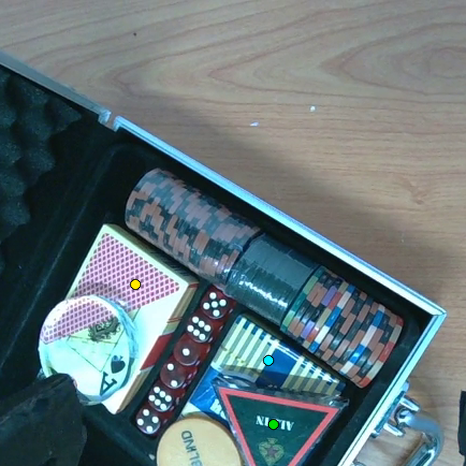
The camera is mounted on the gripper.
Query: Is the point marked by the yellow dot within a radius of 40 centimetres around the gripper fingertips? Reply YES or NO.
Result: YES.
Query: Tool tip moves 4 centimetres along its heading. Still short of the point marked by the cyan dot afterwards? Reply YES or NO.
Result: YES.
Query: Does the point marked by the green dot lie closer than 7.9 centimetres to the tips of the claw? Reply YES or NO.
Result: NO.
